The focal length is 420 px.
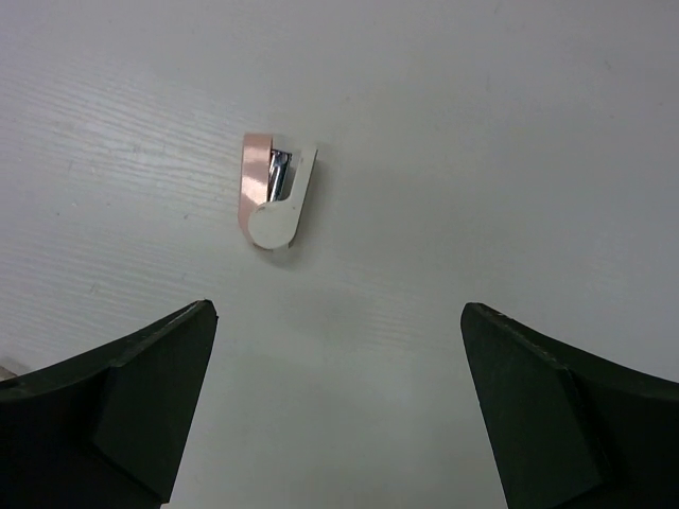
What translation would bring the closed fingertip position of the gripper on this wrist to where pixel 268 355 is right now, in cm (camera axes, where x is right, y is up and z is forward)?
(-3.8, -3.8, 8.9)

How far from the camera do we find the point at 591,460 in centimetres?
7.2

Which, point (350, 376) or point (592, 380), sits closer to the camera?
point (592, 380)

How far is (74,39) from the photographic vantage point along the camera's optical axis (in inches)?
9.47

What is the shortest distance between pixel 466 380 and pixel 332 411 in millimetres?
83

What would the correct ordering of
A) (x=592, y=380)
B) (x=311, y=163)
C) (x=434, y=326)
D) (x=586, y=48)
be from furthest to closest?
1. (x=586, y=48)
2. (x=434, y=326)
3. (x=311, y=163)
4. (x=592, y=380)

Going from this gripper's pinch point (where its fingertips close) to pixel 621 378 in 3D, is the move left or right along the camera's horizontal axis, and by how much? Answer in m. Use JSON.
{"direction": "right", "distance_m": 0.053}

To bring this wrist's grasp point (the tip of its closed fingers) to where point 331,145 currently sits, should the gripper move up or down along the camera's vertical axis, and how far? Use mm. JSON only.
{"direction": "up", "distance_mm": 86}

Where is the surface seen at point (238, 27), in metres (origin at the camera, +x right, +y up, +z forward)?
(-0.060, 0.138, 0.253)

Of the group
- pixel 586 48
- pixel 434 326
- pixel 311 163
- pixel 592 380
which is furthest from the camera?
pixel 586 48

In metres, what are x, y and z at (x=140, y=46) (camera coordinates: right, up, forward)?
(-0.116, 0.122, 0.245)

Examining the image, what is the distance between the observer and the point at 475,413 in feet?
0.819

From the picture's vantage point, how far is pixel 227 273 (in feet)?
0.786

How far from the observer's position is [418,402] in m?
0.246

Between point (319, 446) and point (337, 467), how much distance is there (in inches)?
0.61

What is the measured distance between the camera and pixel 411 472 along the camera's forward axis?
242 mm

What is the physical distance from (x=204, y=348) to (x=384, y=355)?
0.132 m

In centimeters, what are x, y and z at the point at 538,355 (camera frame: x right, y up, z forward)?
(4.5, -2.3, 9.2)

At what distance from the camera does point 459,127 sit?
0.871ft

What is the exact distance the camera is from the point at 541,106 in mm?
274

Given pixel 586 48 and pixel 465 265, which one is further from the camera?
pixel 586 48

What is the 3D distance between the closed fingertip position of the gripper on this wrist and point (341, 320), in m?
0.098

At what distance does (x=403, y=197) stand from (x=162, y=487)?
19.7 cm

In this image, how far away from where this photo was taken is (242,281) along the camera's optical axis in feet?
0.787

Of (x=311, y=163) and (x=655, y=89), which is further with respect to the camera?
(x=655, y=89)

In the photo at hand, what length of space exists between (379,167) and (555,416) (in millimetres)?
194

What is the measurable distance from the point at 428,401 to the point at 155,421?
0.180 m
